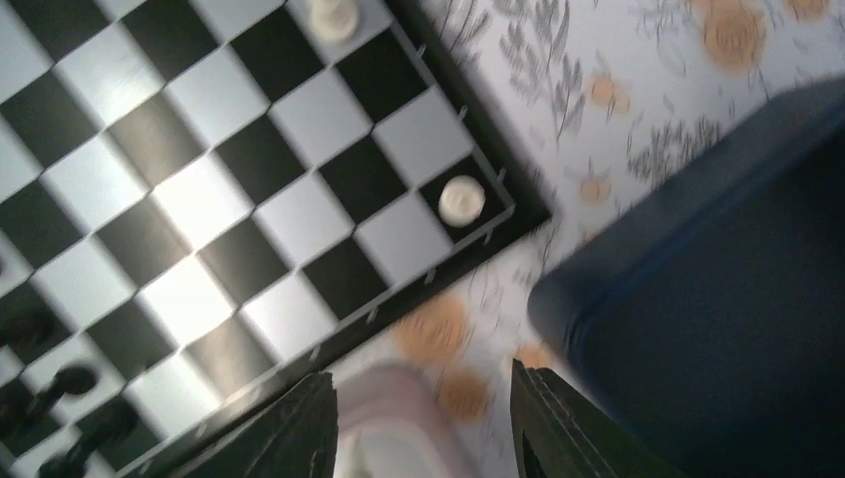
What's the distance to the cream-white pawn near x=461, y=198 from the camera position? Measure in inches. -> 7.5
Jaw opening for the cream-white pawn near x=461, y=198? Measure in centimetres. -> 1.9
